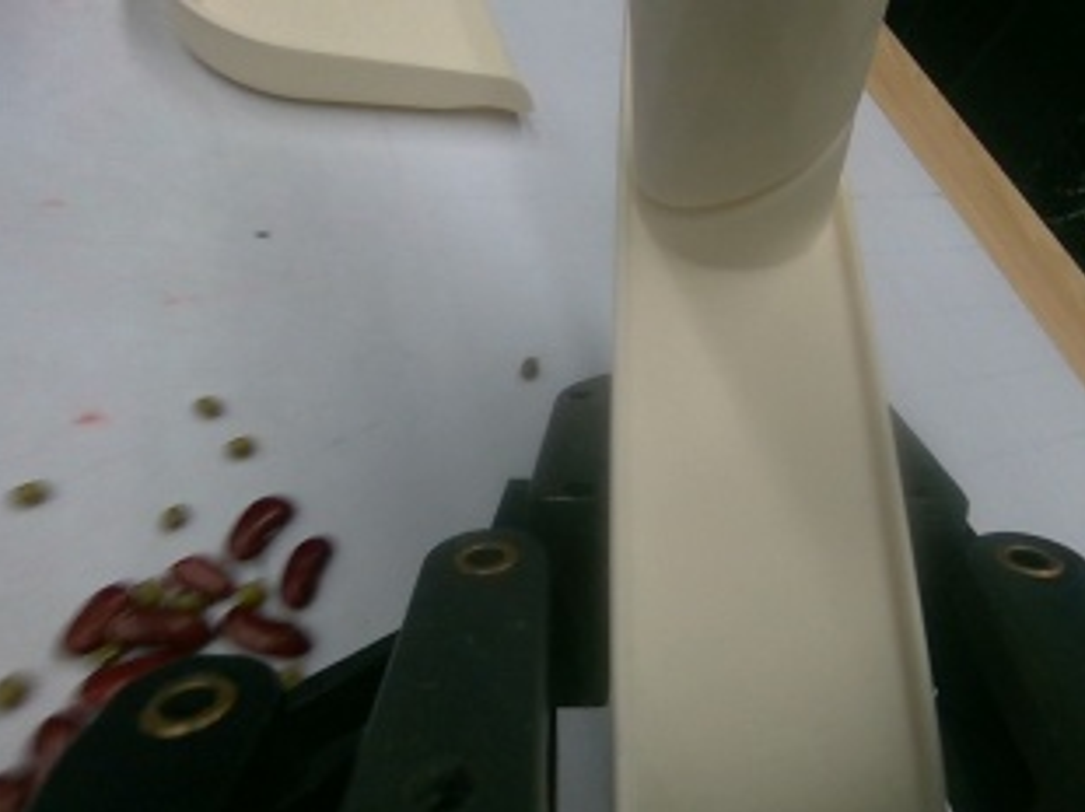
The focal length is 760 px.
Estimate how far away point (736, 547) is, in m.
0.076
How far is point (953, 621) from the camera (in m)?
0.073
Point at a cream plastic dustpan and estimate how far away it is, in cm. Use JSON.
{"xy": [250, 40], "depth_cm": 20.3}
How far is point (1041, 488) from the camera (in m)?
0.253
